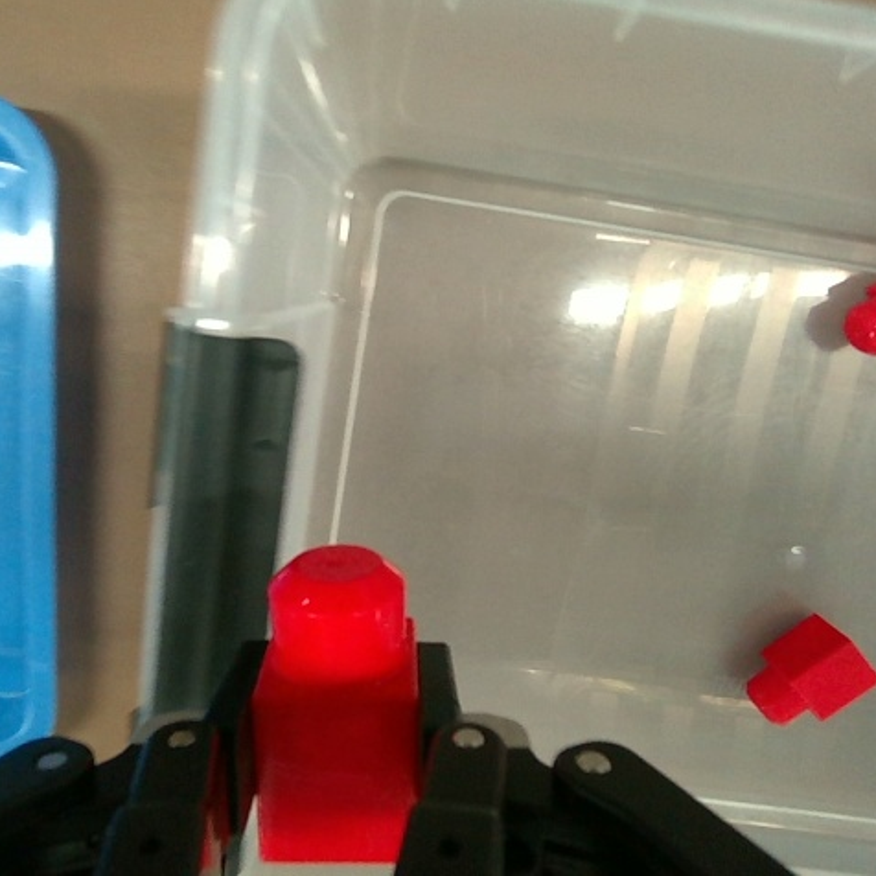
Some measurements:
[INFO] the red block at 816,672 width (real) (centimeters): 6
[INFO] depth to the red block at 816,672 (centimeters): 36
